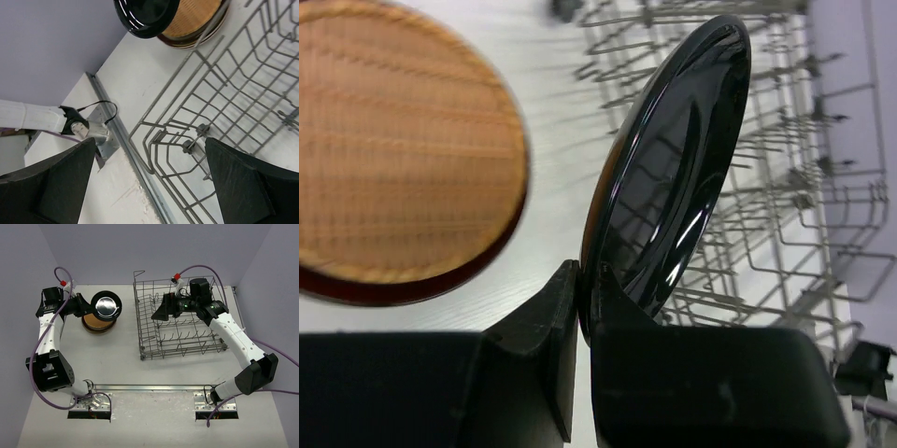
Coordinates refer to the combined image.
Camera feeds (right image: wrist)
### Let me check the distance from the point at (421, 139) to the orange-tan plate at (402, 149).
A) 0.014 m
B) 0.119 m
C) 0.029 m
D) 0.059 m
A

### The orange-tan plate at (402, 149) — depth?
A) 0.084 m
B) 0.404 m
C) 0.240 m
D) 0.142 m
C

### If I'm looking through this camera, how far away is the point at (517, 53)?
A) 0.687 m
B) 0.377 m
B

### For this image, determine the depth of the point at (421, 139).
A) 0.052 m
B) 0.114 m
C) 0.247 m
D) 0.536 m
C

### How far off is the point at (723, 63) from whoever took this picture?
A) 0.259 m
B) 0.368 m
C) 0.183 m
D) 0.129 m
C

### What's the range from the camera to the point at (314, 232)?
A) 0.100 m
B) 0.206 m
B

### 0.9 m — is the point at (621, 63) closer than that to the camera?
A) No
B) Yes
B

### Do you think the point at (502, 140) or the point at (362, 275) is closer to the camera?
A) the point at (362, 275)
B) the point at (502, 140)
A

